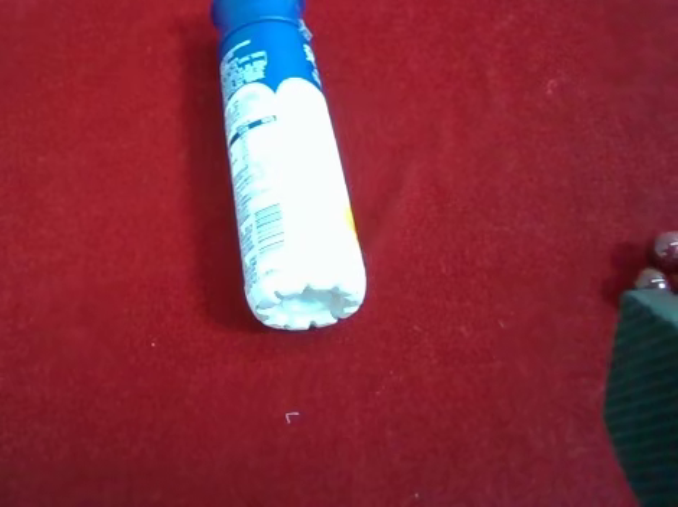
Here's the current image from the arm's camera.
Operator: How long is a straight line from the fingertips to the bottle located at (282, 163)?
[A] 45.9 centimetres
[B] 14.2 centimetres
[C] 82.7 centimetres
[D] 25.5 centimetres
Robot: D
